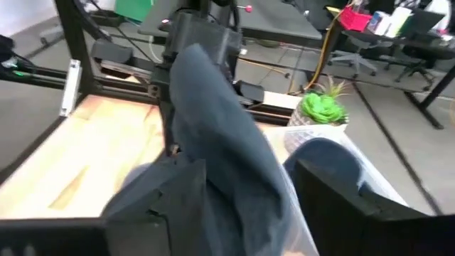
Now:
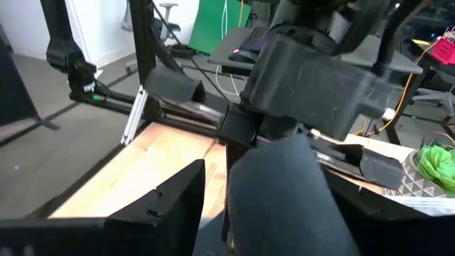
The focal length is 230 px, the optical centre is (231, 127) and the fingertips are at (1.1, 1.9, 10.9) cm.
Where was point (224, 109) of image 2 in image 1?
[152, 68]
